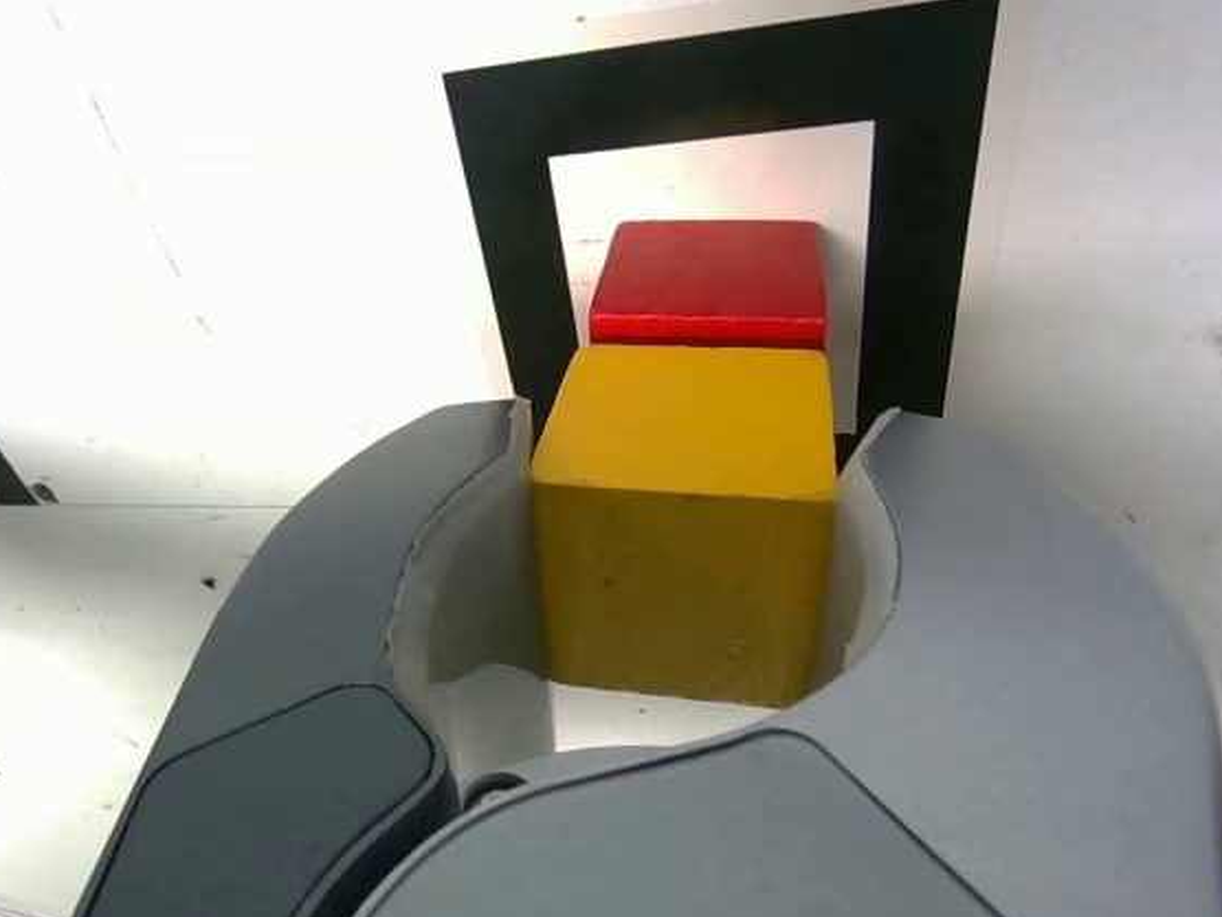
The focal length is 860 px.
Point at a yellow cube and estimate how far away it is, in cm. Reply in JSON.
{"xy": [682, 476], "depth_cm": 11.0}
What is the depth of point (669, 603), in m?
0.115
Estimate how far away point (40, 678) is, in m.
0.353
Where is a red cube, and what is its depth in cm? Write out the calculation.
Pixel: (726, 284)
Opposite edges: (599, 280), (823, 285)
Apparent size = √((823 - 599)² + (285 - 280)²) = 224 px
Actual size ≈ 3.9 cm
Depth = focal length · actual size / apparent size = 860 · 3.9 / 224 = 15.0 cm
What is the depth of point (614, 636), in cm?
12.0
